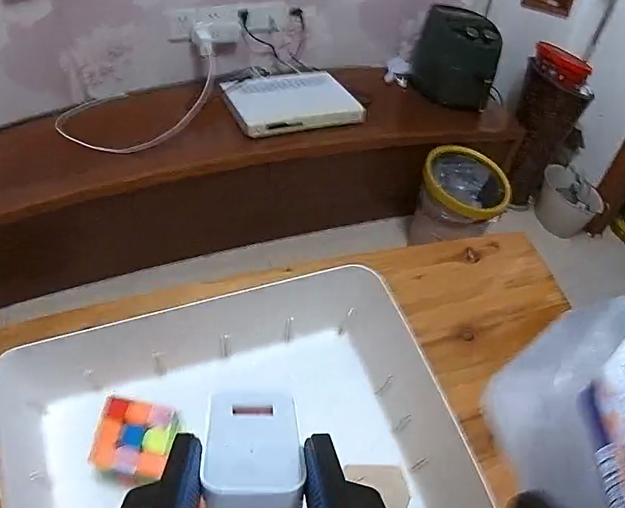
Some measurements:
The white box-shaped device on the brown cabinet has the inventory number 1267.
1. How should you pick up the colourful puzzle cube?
Grip it gently by two opposite sides and keep the pressure even so its layers don't twist.
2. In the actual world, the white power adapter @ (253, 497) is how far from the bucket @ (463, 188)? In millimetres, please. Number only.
1275
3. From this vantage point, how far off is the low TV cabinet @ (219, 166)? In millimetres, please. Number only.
1042
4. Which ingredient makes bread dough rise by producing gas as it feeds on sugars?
Yeast
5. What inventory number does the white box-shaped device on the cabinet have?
1267
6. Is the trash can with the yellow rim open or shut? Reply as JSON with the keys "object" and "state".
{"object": "trash can with yellow rim", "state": "open"}
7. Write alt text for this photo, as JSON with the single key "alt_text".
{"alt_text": "A gripper above a white tray on a wooden table, with a multicoloured cube in the tray and a long brown cabinet along the wall behind."}
